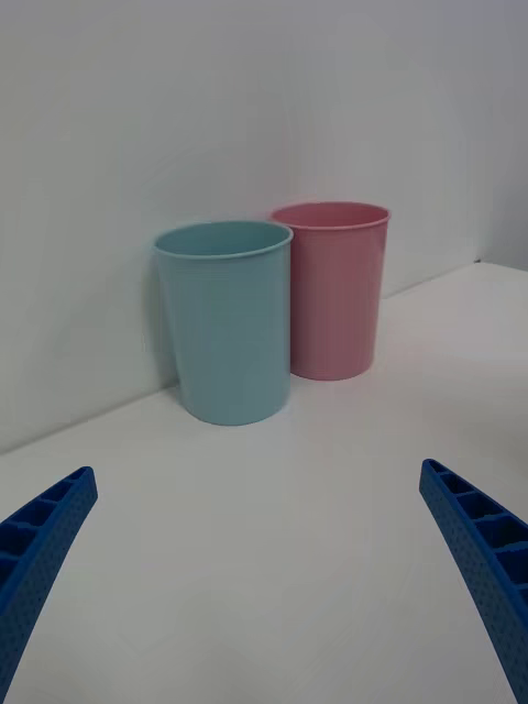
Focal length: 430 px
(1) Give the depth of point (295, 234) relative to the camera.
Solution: About 539 mm.
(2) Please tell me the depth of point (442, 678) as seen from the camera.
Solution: Around 286 mm.
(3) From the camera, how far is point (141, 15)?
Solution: Somewhere near 439 mm.
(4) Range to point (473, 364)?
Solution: The camera is 637 mm from point (473, 364).
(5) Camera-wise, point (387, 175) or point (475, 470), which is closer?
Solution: Point (475, 470) is closest.
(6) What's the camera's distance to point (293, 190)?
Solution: About 636 mm from the camera.
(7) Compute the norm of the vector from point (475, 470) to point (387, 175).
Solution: Around 520 mm, point to point.
